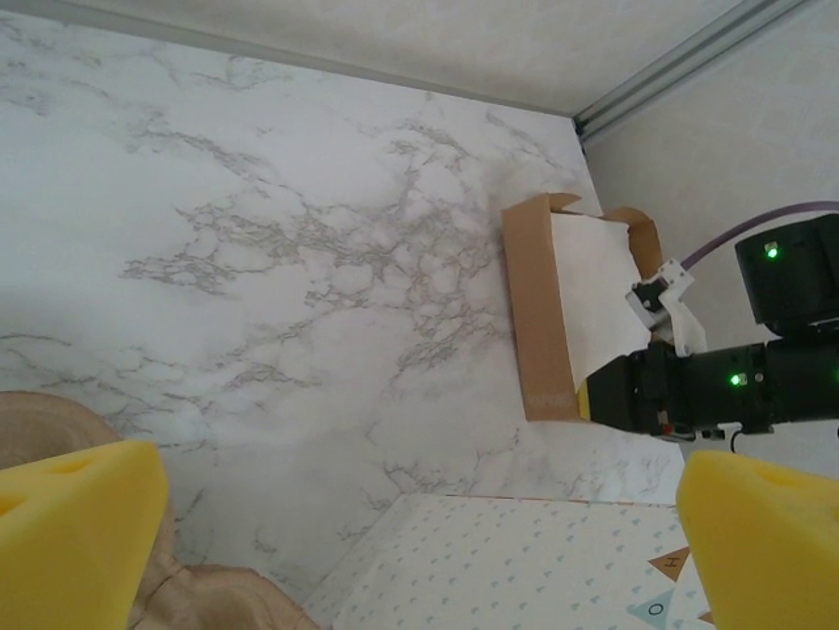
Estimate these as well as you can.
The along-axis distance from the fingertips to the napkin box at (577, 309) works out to 38.3 centimetres.
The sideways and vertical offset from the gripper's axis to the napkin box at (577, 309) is 15.2 centimetres to the right and 17.7 centimetres down.
